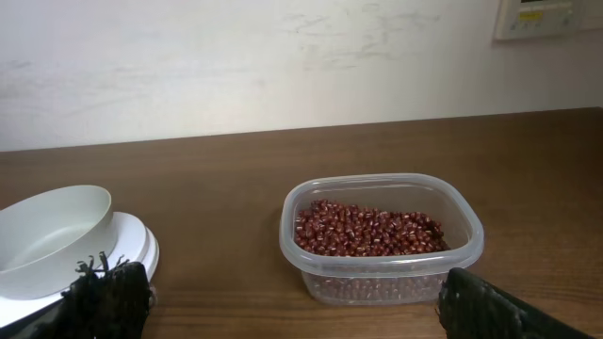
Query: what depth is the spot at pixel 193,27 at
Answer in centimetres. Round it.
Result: 53 centimetres.
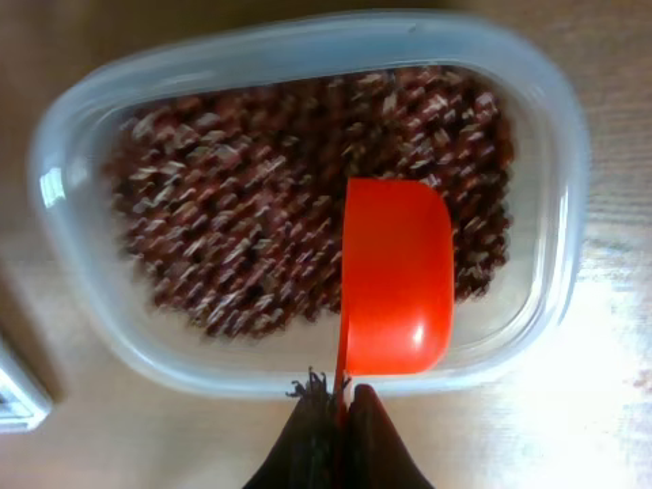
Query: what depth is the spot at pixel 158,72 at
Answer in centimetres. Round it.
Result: 12 centimetres.
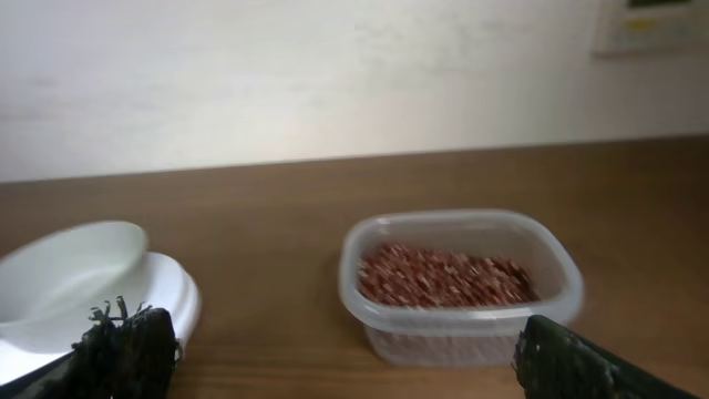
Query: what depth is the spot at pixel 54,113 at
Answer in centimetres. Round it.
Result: 62 centimetres.
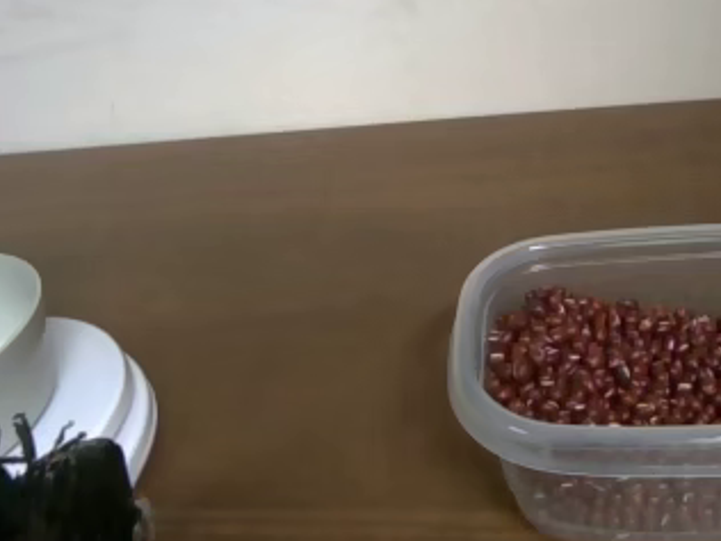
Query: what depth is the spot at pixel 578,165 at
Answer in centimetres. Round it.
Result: 51 centimetres.
